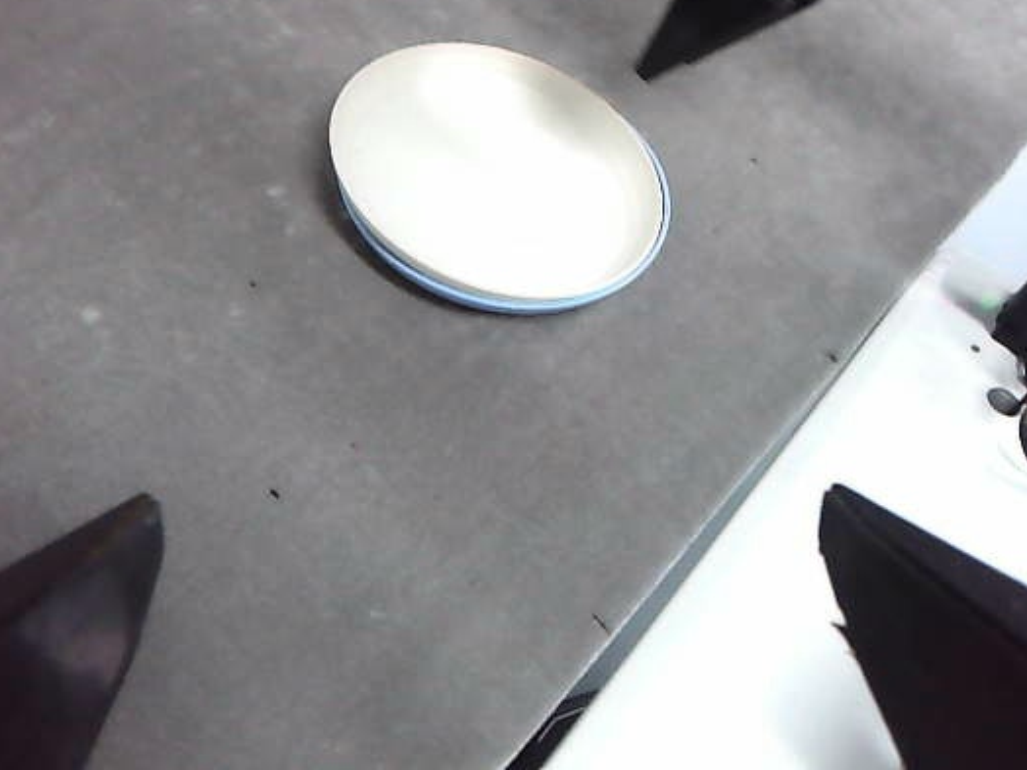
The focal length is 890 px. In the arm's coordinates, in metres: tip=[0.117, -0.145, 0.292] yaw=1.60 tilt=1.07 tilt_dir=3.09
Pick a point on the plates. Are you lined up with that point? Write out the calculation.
Plates: at (500, 173)
Where the gripper would land if it went straight down: below the image
Error right in the image ≈ 0.039 m
Error up in the image ≈ 0.361 m
Image right, in the arm's axes = (cos(yaw), sin(yaw)) = (cos(1.60), sin(1.60)) = (-0.029, 1.000)
Image up, in the arm's axes = (-sin(yaw), cos(yaw)) = (-1.000, -0.029)
Move = error right × image right + error up × image up = 0.039 × (-0.029, 1.000) + 0.361 × (-1.000, -0.029) = (-0.362, 0.029) m
Target = tip + move = (0.117, -0.145) + (-0.362, 0.029) = (-0.245, -0.116) m
Length of the move = √((-0.362)² + 0.029²) = 0.363 m
Lined up (within 0.02 m)? 0.363 ≥ 0.02, so no
